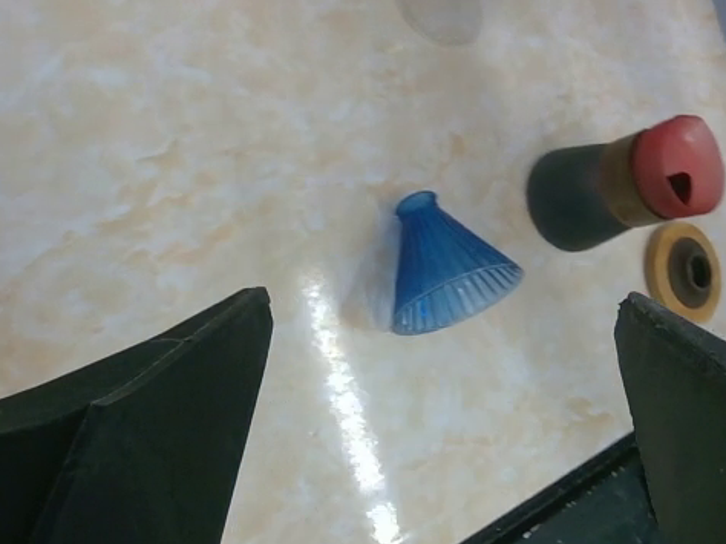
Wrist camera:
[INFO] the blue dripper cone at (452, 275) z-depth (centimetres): 36.4
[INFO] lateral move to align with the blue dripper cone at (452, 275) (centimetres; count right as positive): 0.8
